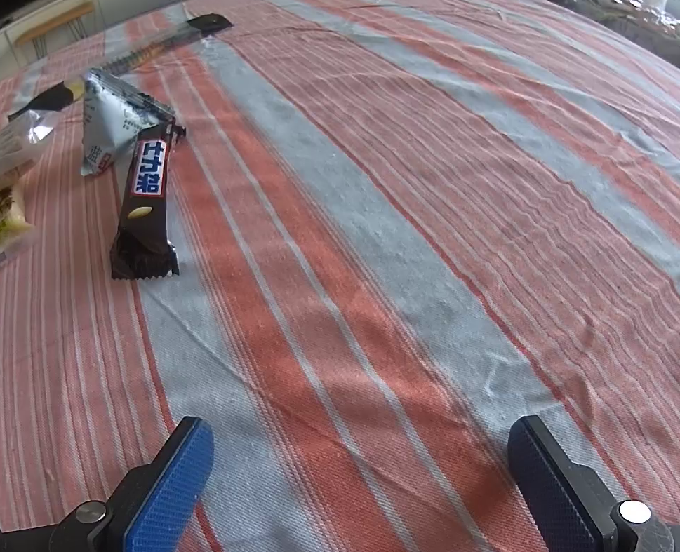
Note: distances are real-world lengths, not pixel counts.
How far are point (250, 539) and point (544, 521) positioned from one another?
7.4 centimetres

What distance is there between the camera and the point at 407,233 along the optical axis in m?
0.163

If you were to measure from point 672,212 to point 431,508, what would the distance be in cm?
18.5

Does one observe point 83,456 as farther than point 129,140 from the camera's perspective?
No

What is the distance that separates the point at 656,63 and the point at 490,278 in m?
0.391

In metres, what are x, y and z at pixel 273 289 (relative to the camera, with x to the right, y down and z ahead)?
(-0.023, 0.004, 0.149)

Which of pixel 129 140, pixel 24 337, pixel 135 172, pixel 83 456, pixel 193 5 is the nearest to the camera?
pixel 83 456

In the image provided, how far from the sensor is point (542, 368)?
12.3 cm

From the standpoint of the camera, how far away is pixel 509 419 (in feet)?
0.373

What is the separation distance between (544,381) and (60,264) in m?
0.200

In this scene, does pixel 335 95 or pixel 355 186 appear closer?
pixel 355 186

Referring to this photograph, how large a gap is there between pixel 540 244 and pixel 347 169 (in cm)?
8.9

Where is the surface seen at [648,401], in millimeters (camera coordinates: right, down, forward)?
(101, 40, 111)

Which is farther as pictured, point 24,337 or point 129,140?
point 129,140

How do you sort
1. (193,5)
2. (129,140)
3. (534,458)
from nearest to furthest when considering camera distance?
(534,458), (129,140), (193,5)

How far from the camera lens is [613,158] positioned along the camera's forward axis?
0.645ft

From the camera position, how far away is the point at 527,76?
0.850 ft

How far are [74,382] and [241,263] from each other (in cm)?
7.7

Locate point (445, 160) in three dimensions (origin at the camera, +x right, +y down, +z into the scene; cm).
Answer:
(4.9, -5.5, 19.3)

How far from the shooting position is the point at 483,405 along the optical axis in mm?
118

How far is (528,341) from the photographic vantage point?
130 mm

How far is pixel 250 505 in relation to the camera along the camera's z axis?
103 mm

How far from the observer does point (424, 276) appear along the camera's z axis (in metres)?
0.150
